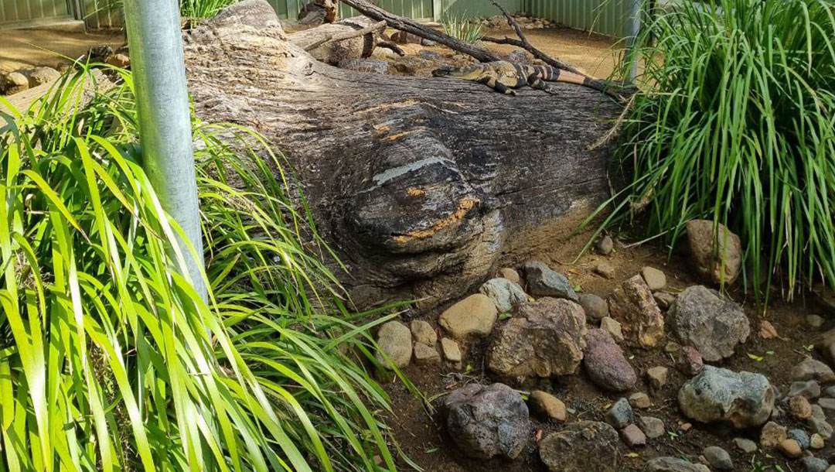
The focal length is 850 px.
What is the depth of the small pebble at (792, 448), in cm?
271.5
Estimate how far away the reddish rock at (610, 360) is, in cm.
295.9
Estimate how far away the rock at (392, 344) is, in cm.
294.7
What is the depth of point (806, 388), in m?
2.977
